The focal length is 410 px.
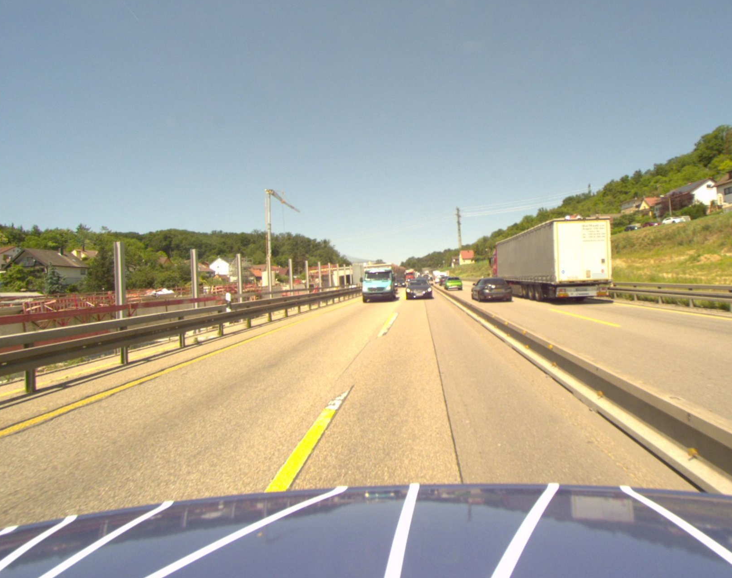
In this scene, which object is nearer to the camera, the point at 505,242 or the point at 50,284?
the point at 505,242

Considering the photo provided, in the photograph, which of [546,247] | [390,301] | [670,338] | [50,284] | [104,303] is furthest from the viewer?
[50,284]

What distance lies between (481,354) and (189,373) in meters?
5.69

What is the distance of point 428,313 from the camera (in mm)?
17738

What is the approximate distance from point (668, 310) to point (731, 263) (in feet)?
72.4

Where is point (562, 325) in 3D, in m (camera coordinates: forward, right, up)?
(11.90, 6.08, -1.12)

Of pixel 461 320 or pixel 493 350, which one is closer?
pixel 493 350

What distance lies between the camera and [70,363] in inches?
288

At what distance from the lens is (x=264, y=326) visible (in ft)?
52.8

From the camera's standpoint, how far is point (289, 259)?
35735 mm

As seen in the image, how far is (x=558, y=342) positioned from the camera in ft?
30.1

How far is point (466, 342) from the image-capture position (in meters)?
9.78

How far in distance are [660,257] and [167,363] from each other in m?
61.6

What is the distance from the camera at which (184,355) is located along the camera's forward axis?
1034 centimetres

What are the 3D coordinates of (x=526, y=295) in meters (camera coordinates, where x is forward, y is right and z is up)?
(23.08, 9.59, -0.36)

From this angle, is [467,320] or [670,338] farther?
[467,320]

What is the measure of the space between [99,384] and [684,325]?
46.8 ft

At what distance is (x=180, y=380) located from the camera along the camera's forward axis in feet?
25.3

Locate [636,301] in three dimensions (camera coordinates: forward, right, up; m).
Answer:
(17.83, 12.75, -0.60)

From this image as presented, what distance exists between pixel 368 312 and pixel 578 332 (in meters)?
11.0

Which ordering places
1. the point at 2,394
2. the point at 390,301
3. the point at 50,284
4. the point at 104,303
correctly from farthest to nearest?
the point at 50,284 > the point at 104,303 > the point at 390,301 > the point at 2,394

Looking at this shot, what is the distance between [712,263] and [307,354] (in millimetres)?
36226

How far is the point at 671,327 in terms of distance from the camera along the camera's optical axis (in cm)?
1051
